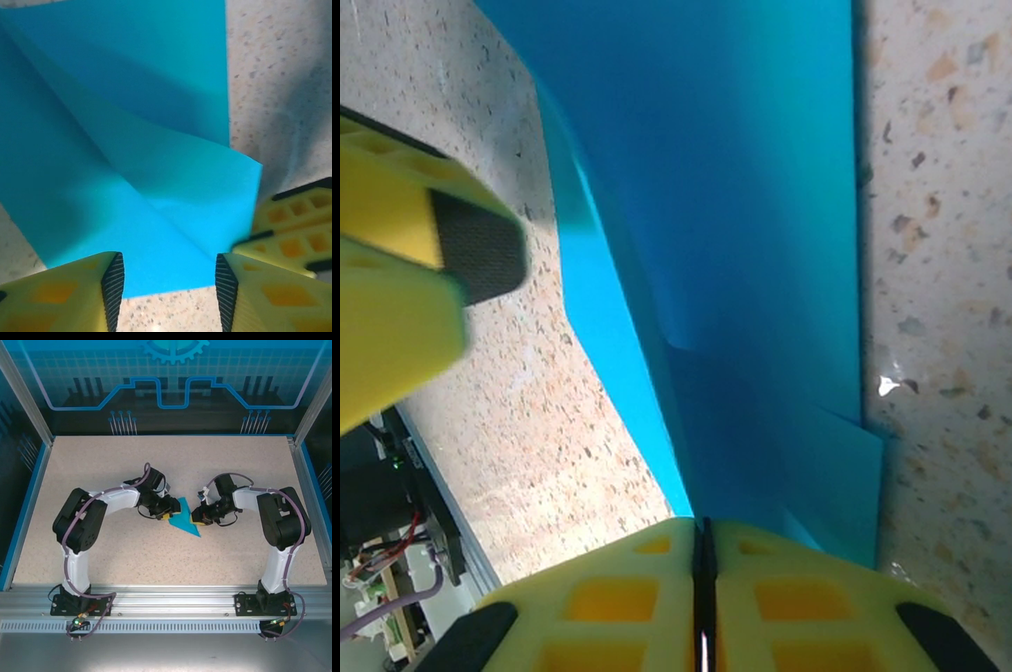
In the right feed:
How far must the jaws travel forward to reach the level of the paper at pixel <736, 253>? That'd be 2.1 cm.
